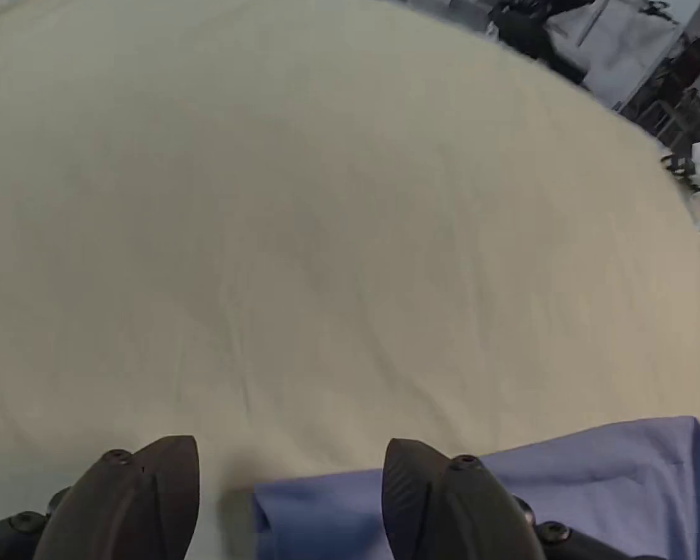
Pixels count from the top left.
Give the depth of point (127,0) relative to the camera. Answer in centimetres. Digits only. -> 27.8
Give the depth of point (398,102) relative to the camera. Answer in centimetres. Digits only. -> 27.5
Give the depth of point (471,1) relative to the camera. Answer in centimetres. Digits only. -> 252.6
